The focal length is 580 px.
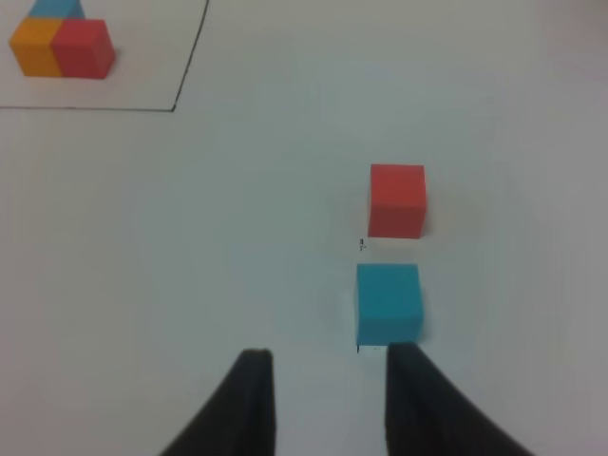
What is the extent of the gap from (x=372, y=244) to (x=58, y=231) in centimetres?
24.1

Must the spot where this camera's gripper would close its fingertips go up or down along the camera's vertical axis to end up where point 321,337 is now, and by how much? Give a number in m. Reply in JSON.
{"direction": "down", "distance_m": 0.043}

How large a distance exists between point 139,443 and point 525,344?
0.252 meters

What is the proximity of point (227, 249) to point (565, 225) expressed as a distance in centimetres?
26.0

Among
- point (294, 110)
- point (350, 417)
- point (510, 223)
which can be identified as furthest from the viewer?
point (294, 110)

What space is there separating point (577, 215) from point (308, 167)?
0.708ft

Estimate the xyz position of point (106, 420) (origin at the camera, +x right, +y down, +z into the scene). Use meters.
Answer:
(-0.121, 0.116, 0.355)

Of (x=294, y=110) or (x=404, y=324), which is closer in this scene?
(x=404, y=324)

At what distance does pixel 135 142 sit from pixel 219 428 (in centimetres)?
45.9

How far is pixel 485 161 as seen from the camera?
0.493 metres

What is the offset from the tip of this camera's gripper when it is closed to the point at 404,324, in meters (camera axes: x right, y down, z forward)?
(0.059, 0.030, 0.244)

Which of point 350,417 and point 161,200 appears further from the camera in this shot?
point 161,200

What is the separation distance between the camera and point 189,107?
21.21 inches

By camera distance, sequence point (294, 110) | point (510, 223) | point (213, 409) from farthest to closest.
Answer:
point (294, 110) > point (510, 223) > point (213, 409)

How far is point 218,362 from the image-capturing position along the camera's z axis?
0.378 meters

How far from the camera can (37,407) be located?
0.361 meters

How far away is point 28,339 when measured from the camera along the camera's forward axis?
0.390 metres

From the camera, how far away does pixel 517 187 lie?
474 mm

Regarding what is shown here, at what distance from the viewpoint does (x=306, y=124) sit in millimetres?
523

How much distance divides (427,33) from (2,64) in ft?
1.416

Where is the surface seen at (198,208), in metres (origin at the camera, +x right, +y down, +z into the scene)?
(-0.086, -0.016, 0.461)

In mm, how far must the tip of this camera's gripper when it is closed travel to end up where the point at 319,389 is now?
257

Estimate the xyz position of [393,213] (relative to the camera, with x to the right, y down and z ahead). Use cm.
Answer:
(6.4, -1.1, 42.0)

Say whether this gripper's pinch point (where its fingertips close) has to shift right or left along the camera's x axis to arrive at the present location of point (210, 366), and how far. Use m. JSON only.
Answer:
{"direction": "left", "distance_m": 0.065}

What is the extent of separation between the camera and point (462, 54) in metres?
0.587

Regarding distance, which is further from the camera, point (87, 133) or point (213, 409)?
point (87, 133)

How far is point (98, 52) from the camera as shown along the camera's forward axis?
54.9 cm
